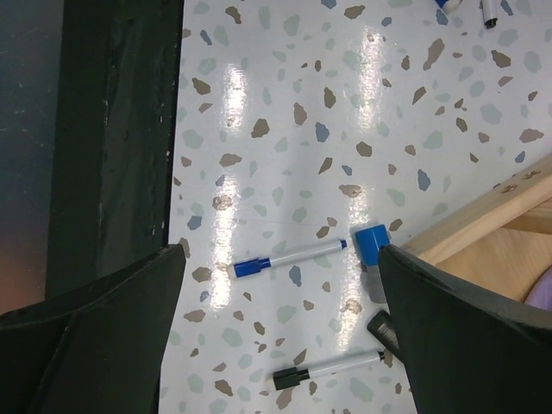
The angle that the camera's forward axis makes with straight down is 3 degrees.
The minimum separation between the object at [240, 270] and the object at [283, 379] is 9.4 cm.
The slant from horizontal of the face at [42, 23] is 0 degrees.
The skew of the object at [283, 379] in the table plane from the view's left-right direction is 18 degrees.
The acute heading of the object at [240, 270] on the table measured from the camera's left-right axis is 14 degrees.
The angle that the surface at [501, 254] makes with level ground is 1 degree.
